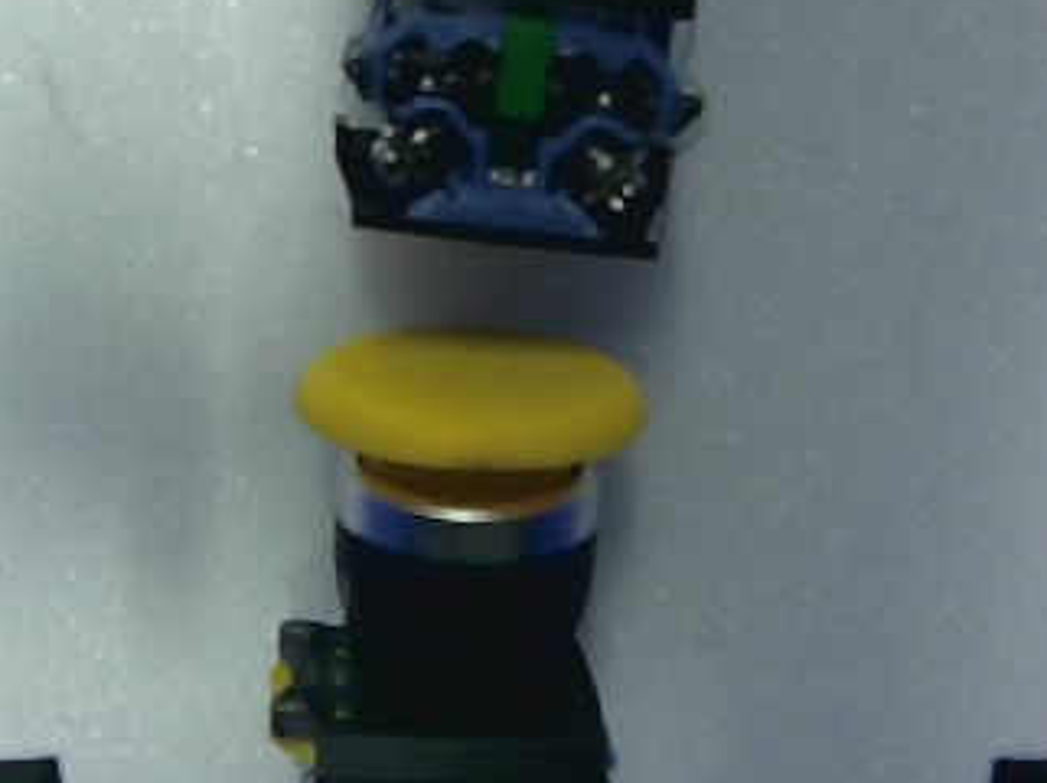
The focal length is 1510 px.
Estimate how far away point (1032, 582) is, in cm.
20.0
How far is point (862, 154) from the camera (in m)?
0.189
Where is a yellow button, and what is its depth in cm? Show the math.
Pixel: (419, 396)
Edge pixels: (298, 399), (640, 399)
Size in pixels = 640 - 298 = 342 px
Physical size ≈ 3.9 cm
Distance from the camera = focal length * physical size / size in pixels = 1510 * 3.9 / 342 = 17.2 cm
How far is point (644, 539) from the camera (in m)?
0.197
